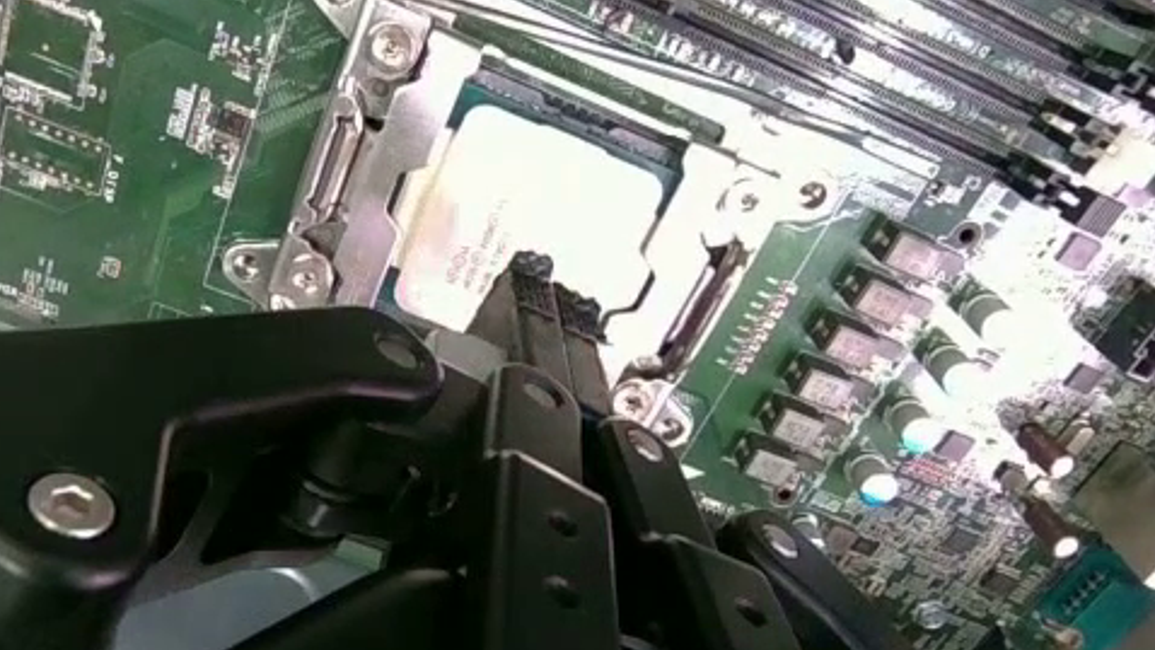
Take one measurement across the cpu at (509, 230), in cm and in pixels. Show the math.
Actual size ≈ 4.5 cm
Endpoints: (420, 198), (647, 280)
Size in pixels = √((647 - 420)² + (280 - 198)²) = 241 px
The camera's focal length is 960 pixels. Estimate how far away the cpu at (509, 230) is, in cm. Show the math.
Depth = focal length × actual size / size in pixels = 960 × 4.5 / 241 = 17.9 cm
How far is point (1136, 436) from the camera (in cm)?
20.2
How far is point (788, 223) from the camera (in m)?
0.18
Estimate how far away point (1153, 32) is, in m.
0.15
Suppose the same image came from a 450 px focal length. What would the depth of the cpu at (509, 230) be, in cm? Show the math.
Depth = focal length × actual size / size in pixels = 450 × 4.5 / 241 = 8.4 cm
